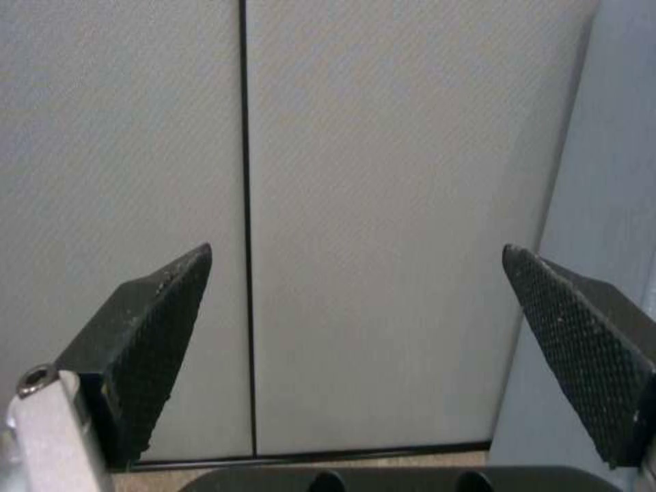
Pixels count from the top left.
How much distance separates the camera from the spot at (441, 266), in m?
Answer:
0.486 metres
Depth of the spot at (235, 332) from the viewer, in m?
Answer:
0.483 metres
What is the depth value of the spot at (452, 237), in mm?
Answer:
472 millimetres
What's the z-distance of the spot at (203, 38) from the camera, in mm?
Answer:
358 millimetres
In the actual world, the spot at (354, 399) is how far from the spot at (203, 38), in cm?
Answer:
44.7 centimetres
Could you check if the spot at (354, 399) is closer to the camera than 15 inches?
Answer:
No
